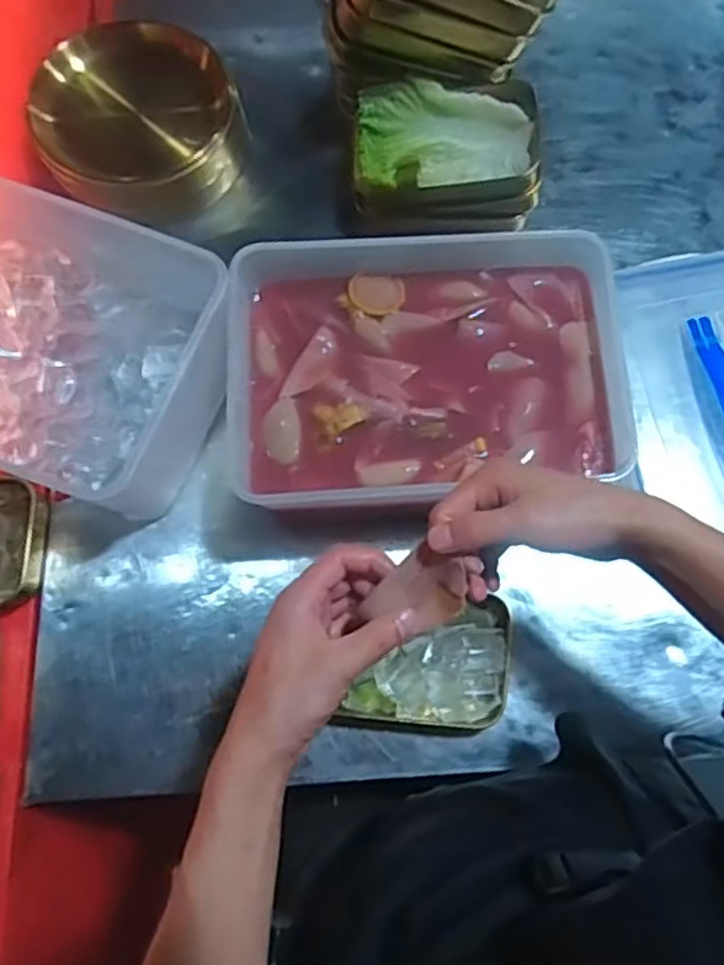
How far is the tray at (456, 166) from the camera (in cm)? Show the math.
Edges: (350, 156), (540, 156)
True span: about 18.6 cm
Span in the image = 540 - 350 = 190 px
Focal length: about 730 px
Distance from the camera = focal length * true span / span in the image = 730 * 18.6 / 190 = 71.5 cm
